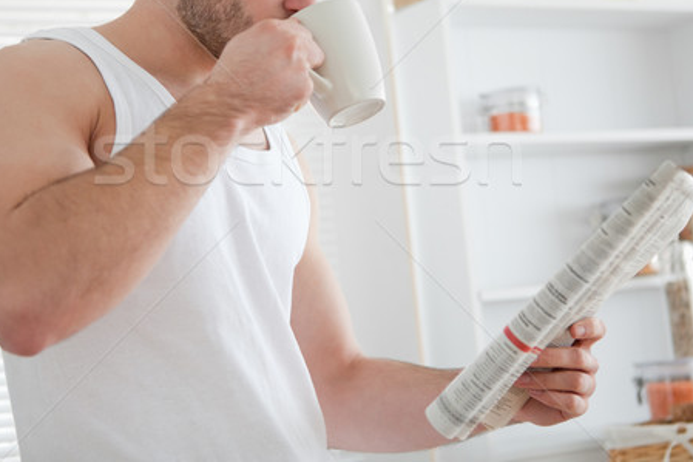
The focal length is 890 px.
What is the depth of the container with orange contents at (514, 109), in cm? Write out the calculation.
Endpoints: (480, 108), (540, 108)
True span ~ 14.1 cm
Span in pixels = 540 - 480 = 60 px
Depth = focal length * true span / span in pixels = 890 * 14.1 / 60 = 209.2 cm
